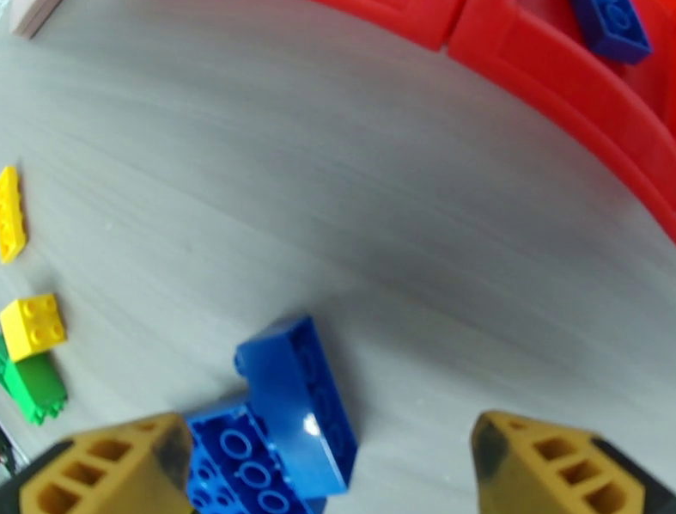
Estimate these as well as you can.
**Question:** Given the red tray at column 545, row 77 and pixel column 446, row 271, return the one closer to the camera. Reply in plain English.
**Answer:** The red tray at column 545, row 77 is the nearer one.

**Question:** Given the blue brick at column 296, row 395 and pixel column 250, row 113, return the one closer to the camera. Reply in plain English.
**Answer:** The blue brick at column 296, row 395 is the nearer one.

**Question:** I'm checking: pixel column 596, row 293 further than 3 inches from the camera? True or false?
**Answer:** true

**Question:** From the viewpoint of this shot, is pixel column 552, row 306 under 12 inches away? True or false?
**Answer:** true

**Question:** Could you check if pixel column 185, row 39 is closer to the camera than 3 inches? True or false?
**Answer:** false

